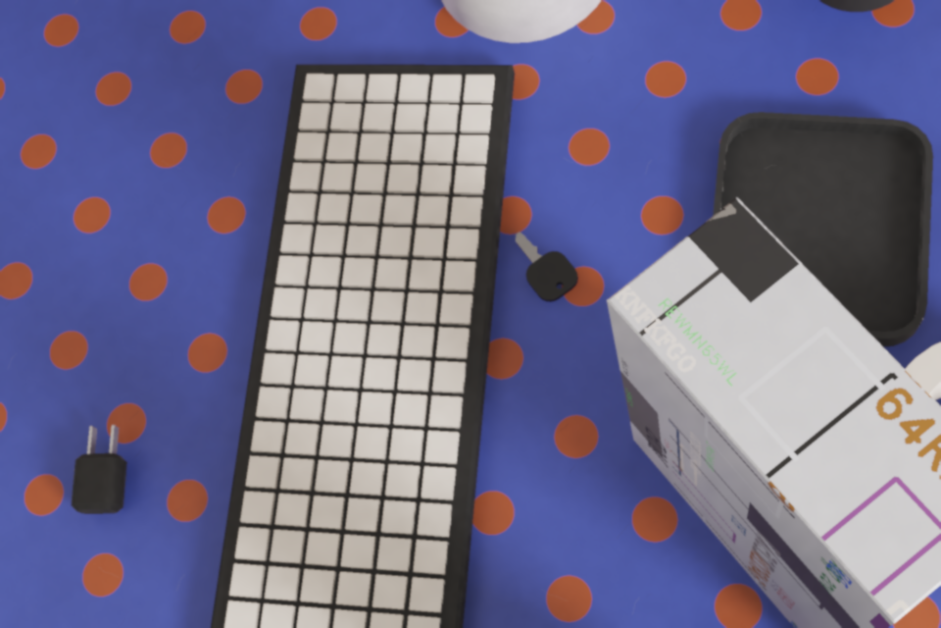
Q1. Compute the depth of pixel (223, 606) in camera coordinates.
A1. Around 68.2 cm

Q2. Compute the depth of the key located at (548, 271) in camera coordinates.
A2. Around 72.4 cm

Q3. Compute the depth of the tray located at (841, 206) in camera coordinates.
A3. Around 70.9 cm

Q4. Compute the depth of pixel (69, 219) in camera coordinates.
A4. Around 78.7 cm

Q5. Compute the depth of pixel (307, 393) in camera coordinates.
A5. Around 70.9 cm

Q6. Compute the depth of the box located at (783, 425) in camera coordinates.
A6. Around 45.8 cm

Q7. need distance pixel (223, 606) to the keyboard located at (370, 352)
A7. Around 15.2 cm

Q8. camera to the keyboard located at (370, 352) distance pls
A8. Around 71.1 cm

